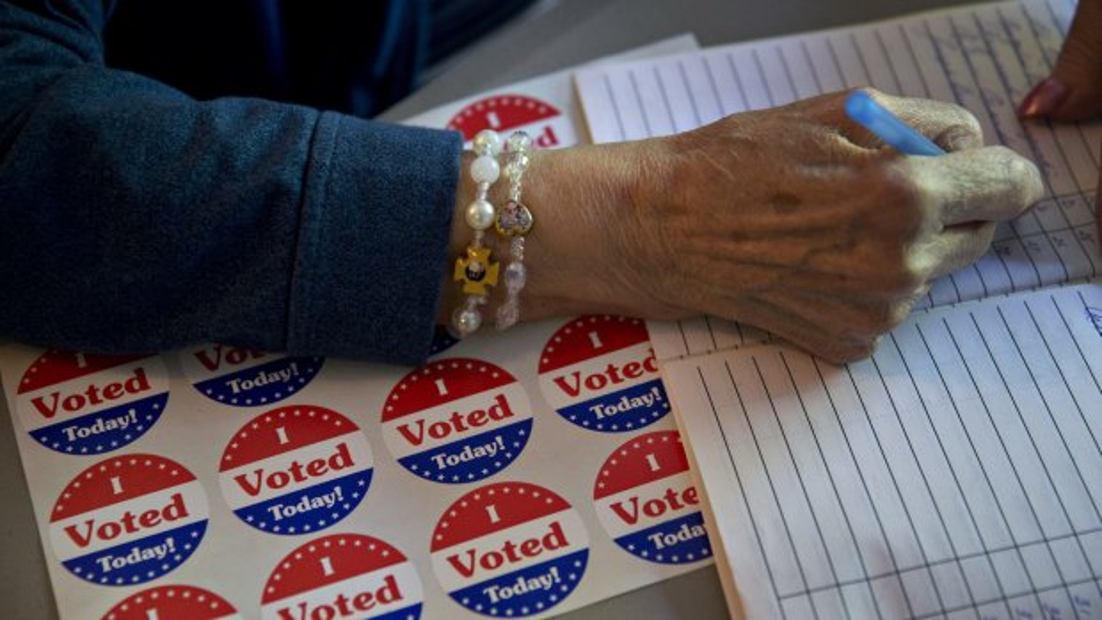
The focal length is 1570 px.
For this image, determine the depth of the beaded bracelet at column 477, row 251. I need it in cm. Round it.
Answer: 71 centimeters
